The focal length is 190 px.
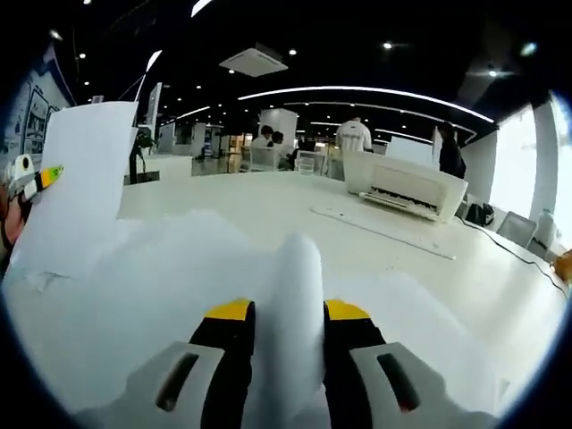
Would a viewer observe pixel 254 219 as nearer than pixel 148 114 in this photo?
Yes

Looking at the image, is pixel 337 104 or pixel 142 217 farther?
pixel 337 104

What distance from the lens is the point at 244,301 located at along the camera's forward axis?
0.103m

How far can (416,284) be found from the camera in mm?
161

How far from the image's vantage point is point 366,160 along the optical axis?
1.791ft

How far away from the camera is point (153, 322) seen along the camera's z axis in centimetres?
8.8

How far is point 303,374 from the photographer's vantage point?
0.203 feet

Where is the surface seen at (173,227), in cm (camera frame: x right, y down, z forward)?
(-15.3, 1.4, 22.4)

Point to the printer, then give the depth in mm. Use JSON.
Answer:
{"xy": [411, 183], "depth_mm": 495}

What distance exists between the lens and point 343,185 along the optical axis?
774 millimetres

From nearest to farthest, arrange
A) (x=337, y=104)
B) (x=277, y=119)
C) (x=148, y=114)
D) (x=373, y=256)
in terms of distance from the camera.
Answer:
(x=373, y=256)
(x=148, y=114)
(x=337, y=104)
(x=277, y=119)

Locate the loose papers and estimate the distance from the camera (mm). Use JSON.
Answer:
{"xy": [179, 295], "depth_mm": 119}

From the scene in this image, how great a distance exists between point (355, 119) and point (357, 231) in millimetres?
2642

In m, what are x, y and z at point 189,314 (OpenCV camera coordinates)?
(-0.067, 0.067, 0.105)

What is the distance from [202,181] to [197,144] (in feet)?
16.521

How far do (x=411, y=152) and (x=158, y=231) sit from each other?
91.2 cm

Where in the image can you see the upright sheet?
(85,192)

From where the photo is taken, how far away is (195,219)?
258mm

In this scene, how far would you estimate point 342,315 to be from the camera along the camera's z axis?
0.086 m
